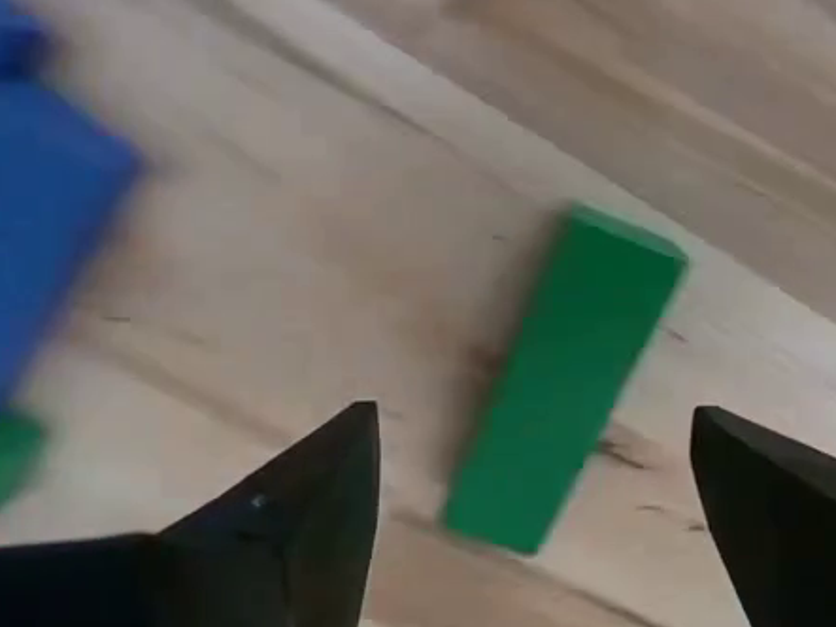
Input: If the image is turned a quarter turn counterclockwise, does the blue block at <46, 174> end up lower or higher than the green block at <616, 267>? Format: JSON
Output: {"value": "lower"}
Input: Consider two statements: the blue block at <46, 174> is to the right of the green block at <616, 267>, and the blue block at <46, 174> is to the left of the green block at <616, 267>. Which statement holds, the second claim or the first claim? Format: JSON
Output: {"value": "the second claim"}
